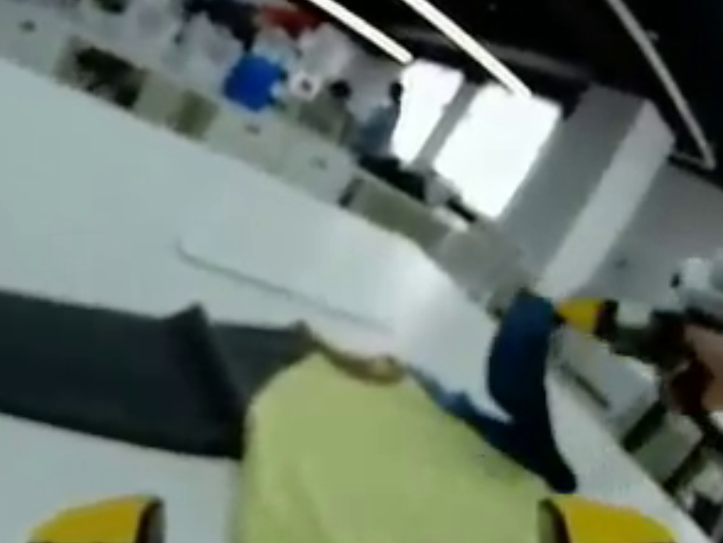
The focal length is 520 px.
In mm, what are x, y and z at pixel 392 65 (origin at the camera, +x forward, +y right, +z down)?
(6268, 398, -2619)

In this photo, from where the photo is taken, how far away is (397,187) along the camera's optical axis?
3030 mm

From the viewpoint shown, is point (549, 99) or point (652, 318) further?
point (549, 99)

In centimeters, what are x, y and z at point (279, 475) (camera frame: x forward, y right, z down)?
(29.3, -4.9, 12.2)

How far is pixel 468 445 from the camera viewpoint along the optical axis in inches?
18.79

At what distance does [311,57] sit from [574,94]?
10.393ft

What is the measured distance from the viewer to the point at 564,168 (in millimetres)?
4443

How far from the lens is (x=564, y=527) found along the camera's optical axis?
0.296 ft

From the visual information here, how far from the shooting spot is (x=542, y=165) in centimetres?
463.5

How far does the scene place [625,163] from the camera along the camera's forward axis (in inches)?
161.97

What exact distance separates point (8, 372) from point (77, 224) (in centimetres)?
23.1

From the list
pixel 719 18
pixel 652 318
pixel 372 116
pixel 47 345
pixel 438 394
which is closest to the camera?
pixel 47 345

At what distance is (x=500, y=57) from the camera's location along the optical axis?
5.370 m

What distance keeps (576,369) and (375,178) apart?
2462 millimetres

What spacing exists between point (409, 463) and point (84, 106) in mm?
815

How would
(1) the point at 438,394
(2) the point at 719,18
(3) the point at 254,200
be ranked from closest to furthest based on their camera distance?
(1) the point at 438,394
(3) the point at 254,200
(2) the point at 719,18

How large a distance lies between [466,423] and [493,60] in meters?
5.651

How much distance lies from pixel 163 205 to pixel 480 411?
1.464 ft

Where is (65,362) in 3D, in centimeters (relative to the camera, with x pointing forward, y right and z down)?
(27.1, -17.5, 5.3)

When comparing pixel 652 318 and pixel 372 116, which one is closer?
pixel 652 318

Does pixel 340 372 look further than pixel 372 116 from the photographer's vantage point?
No

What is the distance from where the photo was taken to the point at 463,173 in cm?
577.3

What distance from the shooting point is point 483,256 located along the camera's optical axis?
111.65 inches
